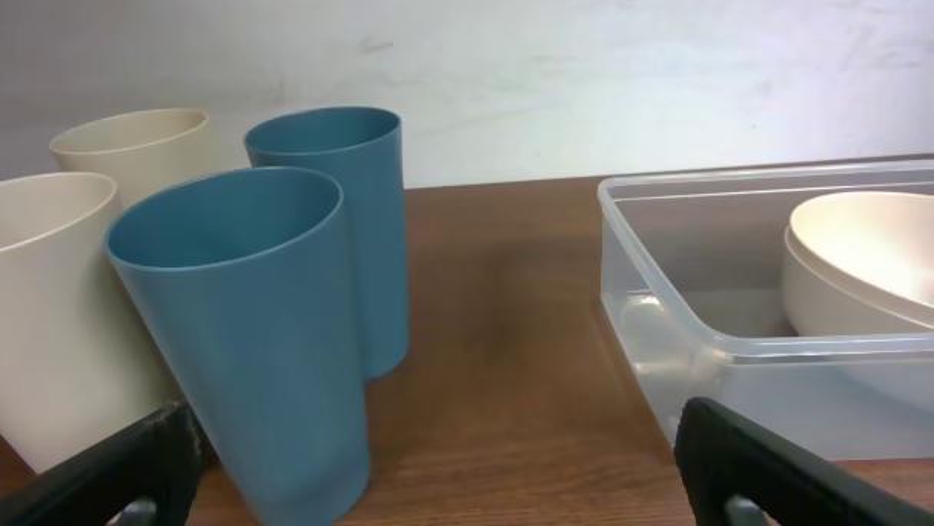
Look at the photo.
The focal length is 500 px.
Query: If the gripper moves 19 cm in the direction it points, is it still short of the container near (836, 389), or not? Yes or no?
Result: no
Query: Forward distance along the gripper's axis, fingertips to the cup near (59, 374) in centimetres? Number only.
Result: 10.8
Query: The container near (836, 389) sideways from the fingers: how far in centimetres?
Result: 18.4 to the right
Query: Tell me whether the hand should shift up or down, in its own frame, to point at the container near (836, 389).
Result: down
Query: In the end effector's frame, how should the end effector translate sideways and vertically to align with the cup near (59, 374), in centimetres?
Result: 17.7 to the left, then 7.9 down
